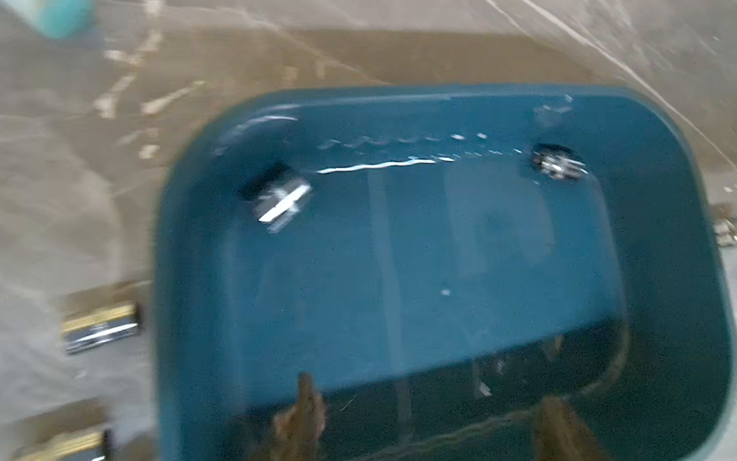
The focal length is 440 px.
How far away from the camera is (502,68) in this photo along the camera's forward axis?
0.251 metres

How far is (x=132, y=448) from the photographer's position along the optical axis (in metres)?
0.205

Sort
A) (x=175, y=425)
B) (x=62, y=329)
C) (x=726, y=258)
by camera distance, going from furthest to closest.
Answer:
(x=726, y=258) > (x=62, y=329) > (x=175, y=425)

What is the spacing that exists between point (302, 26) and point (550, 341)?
21.2 centimetres

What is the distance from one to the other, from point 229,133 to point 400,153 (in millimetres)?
94

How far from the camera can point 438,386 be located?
0.748ft

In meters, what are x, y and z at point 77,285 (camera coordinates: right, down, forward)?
(-0.120, 0.020, 0.204)

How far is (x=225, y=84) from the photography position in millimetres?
221

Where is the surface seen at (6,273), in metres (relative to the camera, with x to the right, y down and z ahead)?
(-0.145, 0.015, 0.200)

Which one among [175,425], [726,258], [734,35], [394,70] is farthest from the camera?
[734,35]

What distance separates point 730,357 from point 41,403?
11.76 inches

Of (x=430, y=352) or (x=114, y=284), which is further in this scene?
(x=430, y=352)

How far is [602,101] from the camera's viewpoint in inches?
7.66

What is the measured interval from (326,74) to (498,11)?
117mm

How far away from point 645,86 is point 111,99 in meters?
0.317

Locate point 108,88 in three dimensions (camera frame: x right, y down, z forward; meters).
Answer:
(-0.118, -0.062, 0.211)

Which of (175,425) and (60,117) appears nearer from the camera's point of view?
(175,425)

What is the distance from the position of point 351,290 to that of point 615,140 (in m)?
0.161

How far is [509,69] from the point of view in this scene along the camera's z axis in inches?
9.92

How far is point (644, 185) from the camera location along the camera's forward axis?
22.3 cm

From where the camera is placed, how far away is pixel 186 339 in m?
0.168

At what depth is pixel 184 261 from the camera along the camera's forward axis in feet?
0.554
